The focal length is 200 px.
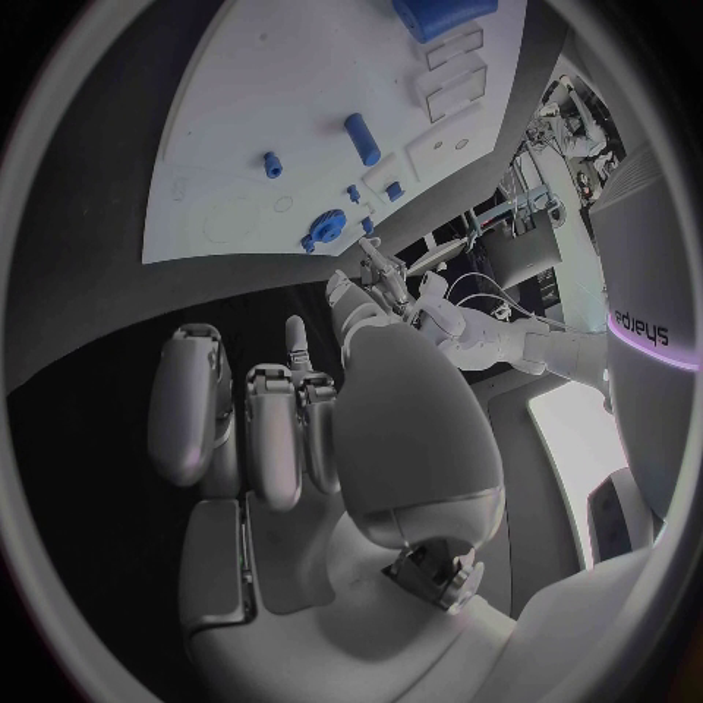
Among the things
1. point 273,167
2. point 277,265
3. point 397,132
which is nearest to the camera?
point 273,167

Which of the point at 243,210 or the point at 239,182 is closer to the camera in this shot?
the point at 239,182

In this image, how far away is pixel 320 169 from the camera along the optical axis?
0.559 ft

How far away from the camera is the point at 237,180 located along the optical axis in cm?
13.4

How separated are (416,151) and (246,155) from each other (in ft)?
0.68

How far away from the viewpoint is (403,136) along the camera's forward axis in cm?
17.4

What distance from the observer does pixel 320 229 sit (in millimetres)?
280

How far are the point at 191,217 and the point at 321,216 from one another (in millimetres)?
180

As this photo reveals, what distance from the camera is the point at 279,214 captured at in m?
0.21

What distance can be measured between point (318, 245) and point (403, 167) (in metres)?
0.19

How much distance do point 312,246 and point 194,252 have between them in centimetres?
18.4

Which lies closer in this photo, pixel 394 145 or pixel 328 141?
pixel 328 141

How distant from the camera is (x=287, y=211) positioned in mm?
216

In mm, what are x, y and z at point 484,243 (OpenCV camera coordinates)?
(1183, -740, 1365)

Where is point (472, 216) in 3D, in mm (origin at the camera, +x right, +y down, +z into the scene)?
(893, -770, 1113)

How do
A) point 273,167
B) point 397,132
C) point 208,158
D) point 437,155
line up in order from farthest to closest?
point 437,155
point 397,132
point 273,167
point 208,158

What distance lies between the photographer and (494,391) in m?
1.94

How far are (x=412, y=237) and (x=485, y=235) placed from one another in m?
1.26

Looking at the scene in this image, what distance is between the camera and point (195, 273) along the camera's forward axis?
0.21 metres

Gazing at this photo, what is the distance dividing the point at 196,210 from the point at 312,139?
0.12 metres

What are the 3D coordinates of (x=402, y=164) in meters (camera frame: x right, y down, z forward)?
(0.077, -0.208, 0.222)

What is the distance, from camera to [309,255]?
38.7 cm

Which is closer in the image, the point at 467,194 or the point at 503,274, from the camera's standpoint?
the point at 467,194
